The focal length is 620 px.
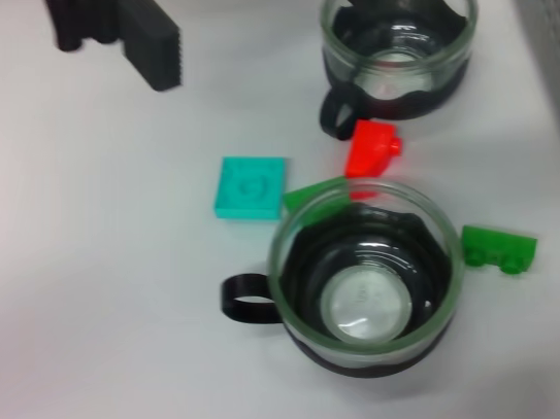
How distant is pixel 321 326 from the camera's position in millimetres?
276

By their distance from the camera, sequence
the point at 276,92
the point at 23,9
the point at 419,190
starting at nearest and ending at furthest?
the point at 419,190 < the point at 276,92 < the point at 23,9

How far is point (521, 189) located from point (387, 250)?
0.246 ft

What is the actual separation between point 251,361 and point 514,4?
0.809 feet

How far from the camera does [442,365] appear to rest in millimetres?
260

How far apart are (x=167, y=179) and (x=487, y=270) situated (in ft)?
0.54

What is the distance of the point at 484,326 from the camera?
266 mm

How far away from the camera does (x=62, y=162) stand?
344 millimetres

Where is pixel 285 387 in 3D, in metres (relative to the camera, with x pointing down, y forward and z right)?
(0.076, 0.265, 0.002)

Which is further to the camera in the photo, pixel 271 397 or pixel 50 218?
pixel 50 218

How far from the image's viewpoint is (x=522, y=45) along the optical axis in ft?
1.11

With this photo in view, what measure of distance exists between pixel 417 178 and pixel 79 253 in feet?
0.56

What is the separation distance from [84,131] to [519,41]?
24.3 centimetres

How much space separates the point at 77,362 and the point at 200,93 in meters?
0.16

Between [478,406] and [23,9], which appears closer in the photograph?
[478,406]

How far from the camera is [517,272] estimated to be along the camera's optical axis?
0.888 ft

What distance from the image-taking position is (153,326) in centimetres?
28.8

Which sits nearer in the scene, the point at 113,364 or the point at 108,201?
the point at 113,364

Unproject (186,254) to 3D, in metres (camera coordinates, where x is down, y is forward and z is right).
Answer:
(0.022, 0.304, -0.045)

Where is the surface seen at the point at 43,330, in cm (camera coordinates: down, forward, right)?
(5.6, 29.4, -10.9)

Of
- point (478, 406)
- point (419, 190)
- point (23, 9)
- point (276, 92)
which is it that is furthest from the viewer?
point (23, 9)

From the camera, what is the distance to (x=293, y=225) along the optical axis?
259mm

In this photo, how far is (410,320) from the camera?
271 millimetres
